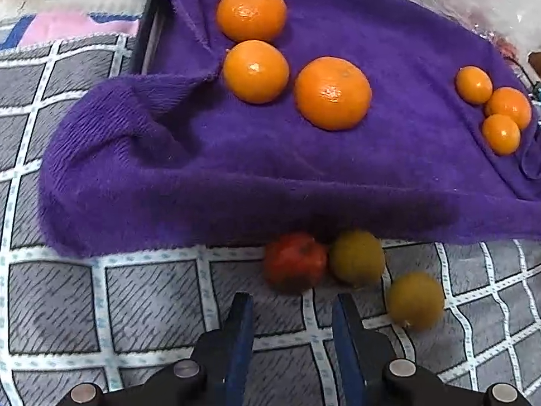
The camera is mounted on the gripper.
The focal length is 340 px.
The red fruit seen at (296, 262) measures 1.0 in across.
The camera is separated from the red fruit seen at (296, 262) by 4.9 in.
